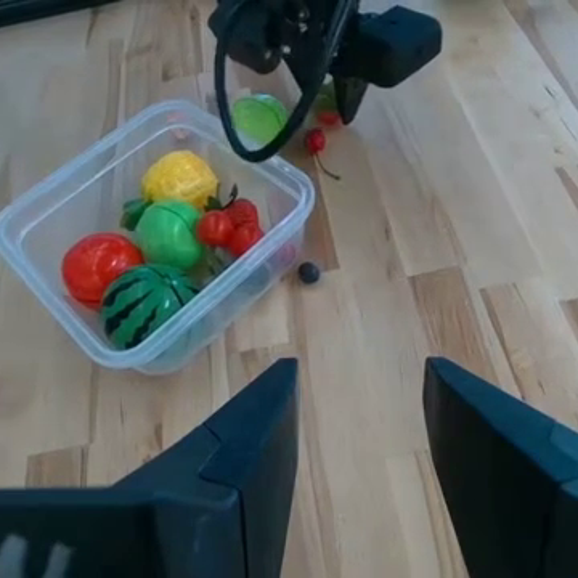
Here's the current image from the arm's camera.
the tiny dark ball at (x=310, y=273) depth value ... 37.9 cm
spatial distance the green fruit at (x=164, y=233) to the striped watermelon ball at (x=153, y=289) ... 4.7 cm
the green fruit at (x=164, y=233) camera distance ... 35.3 cm
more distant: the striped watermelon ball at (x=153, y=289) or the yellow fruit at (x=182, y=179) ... the yellow fruit
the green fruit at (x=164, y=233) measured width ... 4.2 cm
